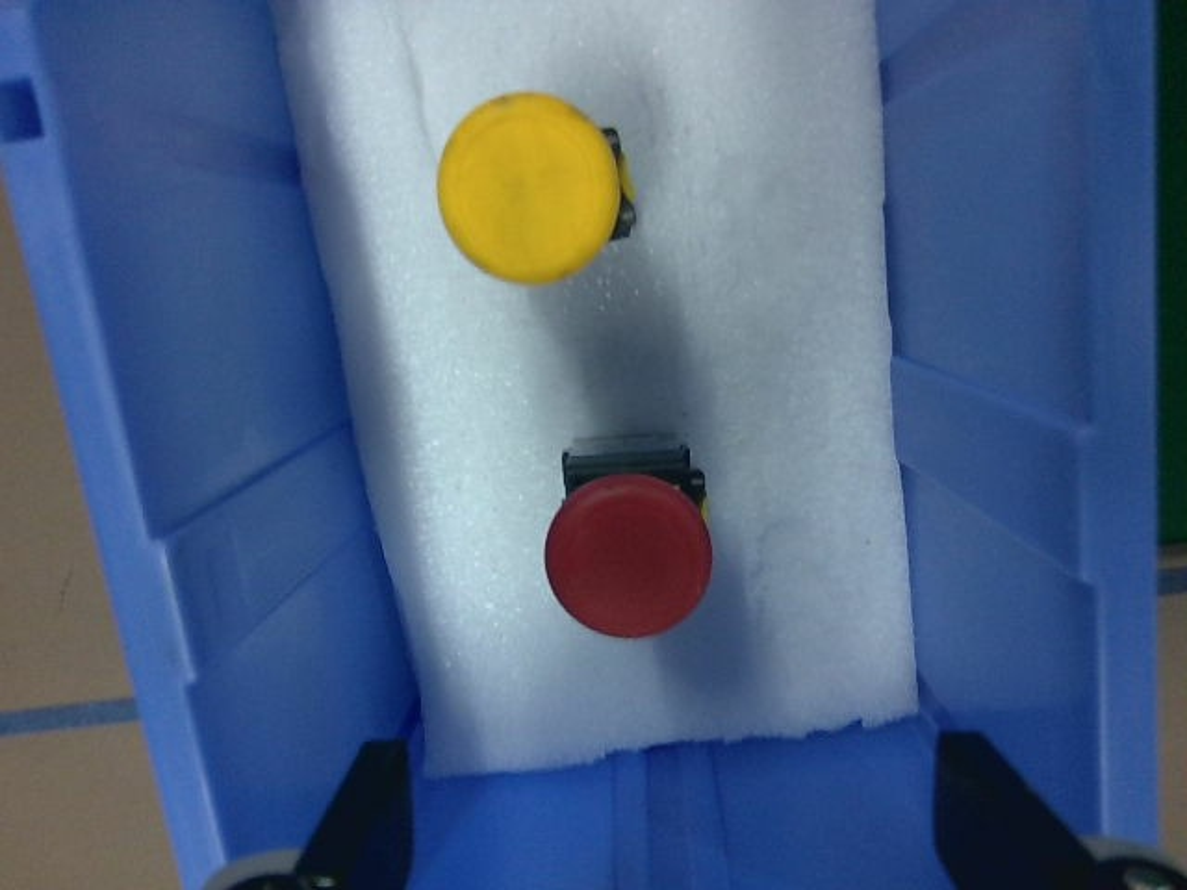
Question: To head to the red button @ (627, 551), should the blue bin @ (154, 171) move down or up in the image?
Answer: down

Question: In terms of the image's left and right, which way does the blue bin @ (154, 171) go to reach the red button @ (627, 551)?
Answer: right

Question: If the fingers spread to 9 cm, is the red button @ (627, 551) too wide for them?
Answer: No.

